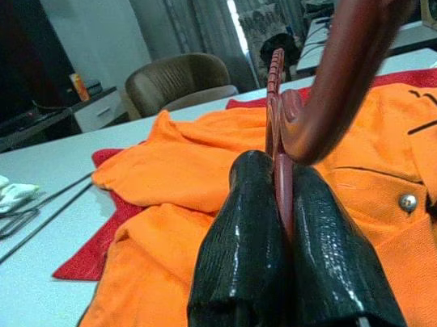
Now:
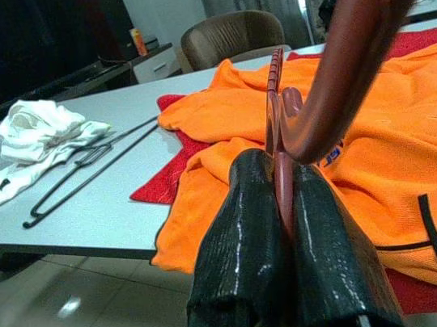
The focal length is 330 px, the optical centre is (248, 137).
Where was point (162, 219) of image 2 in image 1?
[86, 302]
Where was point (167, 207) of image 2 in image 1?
[93, 286]
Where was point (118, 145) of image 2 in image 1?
[46, 209]
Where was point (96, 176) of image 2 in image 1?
[17, 249]
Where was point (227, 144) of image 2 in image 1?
[158, 210]
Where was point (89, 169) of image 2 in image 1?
[9, 242]
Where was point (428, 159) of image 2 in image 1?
hidden
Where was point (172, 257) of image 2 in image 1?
out of view
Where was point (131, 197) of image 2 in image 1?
[54, 274]
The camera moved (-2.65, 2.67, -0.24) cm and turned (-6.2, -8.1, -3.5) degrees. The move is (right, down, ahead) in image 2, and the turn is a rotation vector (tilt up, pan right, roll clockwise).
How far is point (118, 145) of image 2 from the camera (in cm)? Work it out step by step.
Match in image 1: (46, 209)
Lens distortion: small
Without the rotation = (46, 209) rotated by (6.2, 8.1, 3.5) degrees = (105, 159)
Disparity in y = 159 - 145 = 14 px
Pixels from centre = 159 - 137 = 22 px
Depth = (focal length · move down - pixels from centre · move ahead) / disparity = (330 · 2.67 - 22 · (-0.24)) / 14 = (881.1 - (-5.28)) / 14 = 886.38 / 14 = 63.3 cm
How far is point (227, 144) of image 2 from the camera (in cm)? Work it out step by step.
Match in image 1: (158, 210)
Lens distortion: small
Without the rotation = (158, 210) rotated by (6.2, 8.1, 3.5) degrees = (205, 168)
Disparity in y = 168 - 144 = 24 px
Pixels from centre = 168 - 137 = 31 px
Depth = (focal length · move down - pixels from centre · move ahead) / disparity = (330 · 2.67 - 31 · (-0.24)) / 24 = (881.1 - (-7.44)) / 24 = 888.54 / 24 = 37.0 cm
